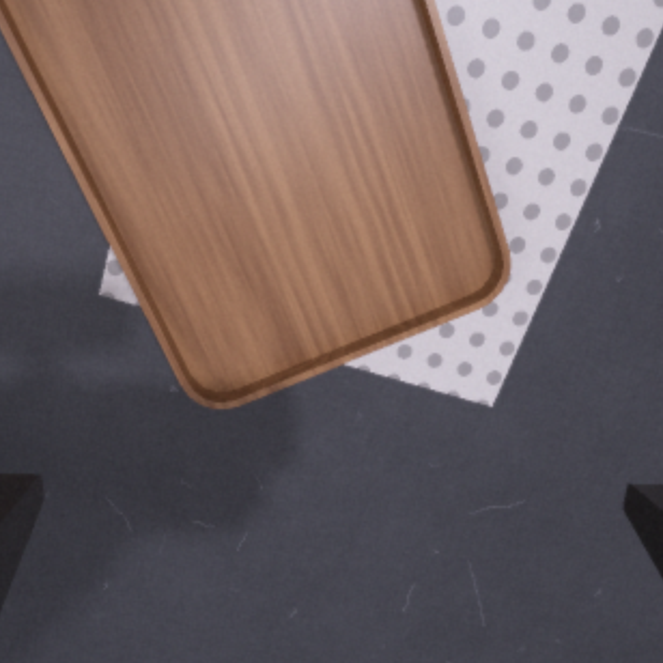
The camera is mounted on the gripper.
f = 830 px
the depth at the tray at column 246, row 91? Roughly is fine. Roughly 37 cm
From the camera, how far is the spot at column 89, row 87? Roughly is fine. Roughly 36 cm
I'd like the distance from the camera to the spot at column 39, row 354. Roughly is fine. Roughly 40 cm
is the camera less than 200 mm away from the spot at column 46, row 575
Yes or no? No
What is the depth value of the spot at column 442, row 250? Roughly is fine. Roughly 40 cm
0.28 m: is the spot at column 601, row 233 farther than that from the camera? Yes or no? Yes
